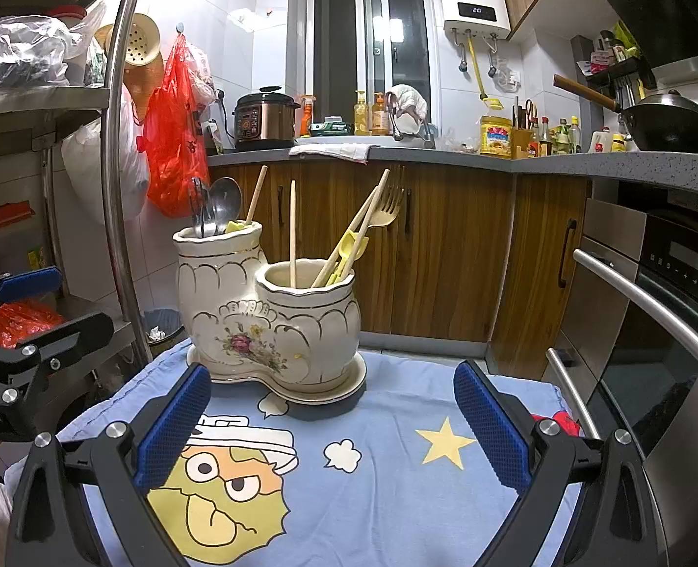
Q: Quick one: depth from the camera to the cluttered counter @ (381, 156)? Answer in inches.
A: It's roughly 36.8in from the lens.
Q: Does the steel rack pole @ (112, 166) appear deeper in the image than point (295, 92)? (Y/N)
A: N
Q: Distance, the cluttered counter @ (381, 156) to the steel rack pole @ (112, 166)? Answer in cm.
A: Around 79.2cm, point to point.
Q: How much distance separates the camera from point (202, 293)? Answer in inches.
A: 8.9in or so.
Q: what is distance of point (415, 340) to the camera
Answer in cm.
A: Approximately 118.3cm.
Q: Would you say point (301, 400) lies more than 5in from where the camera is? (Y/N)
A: Y
